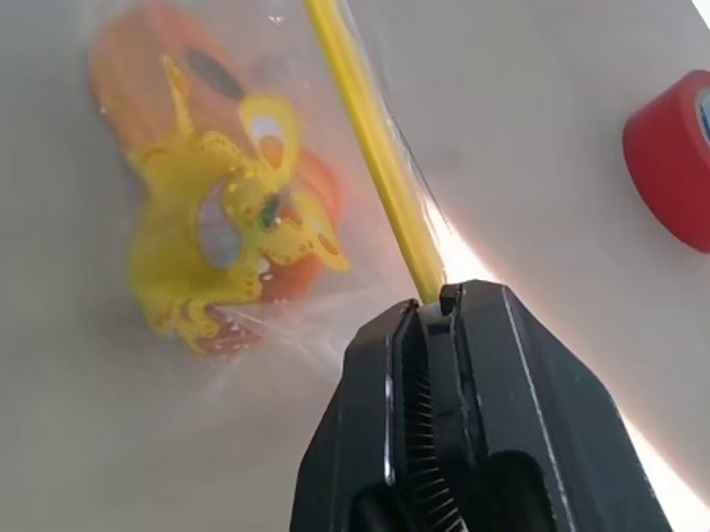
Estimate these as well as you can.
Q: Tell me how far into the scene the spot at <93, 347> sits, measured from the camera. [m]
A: 0.190m
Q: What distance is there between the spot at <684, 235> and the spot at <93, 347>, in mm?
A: 341mm
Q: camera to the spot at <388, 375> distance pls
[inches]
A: 2.9in
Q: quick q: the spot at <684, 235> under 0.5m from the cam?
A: yes
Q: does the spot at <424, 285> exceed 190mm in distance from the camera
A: no
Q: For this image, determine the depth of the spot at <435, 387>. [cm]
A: 7.3cm
